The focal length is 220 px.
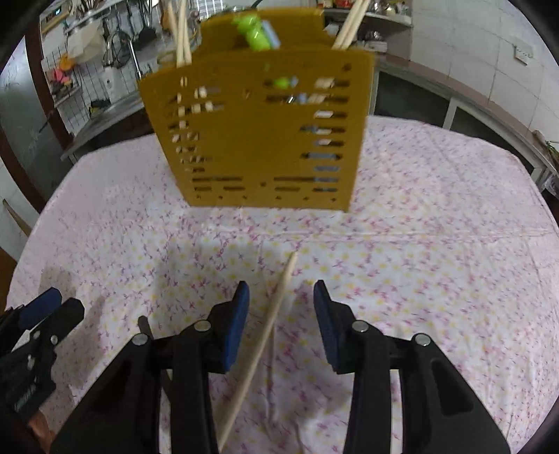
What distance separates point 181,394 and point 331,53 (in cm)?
15.7

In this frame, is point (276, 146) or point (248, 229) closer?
point (276, 146)

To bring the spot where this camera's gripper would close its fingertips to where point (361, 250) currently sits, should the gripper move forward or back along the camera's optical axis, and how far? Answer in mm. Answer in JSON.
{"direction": "forward", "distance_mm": 27}

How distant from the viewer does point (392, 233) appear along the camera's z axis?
0.163 meters

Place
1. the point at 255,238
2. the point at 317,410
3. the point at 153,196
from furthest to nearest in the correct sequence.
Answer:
the point at 153,196, the point at 255,238, the point at 317,410

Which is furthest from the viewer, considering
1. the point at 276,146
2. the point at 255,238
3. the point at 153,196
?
the point at 153,196

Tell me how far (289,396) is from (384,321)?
0.078 meters

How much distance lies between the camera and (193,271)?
0.153m

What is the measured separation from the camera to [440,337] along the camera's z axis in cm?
10.6

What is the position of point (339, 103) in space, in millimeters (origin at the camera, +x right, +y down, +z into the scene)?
(35, -75, 108)

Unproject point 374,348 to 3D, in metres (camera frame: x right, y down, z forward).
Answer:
(0.033, 0.042, 0.063)

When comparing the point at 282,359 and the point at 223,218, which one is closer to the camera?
the point at 282,359

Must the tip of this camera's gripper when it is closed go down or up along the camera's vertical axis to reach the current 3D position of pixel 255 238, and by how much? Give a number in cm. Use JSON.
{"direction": "up", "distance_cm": 3.0}

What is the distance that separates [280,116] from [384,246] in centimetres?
12.3

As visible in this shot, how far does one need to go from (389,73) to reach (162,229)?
123.3cm

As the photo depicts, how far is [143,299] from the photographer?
0.455 feet

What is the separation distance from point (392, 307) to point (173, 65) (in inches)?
10.19

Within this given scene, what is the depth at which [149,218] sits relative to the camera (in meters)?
0.188

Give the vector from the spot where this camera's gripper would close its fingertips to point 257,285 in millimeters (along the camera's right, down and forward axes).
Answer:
(-17, 2, 15)

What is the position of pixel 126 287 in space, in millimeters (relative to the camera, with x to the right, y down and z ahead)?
(-132, 50, 145)

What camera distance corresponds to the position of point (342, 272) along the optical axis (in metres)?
0.147

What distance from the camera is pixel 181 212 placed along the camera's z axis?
0.188m

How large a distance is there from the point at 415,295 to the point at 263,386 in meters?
0.120

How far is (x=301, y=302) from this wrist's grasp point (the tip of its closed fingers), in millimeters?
18

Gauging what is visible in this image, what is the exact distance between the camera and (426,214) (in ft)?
0.562

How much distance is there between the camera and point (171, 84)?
0.100 metres
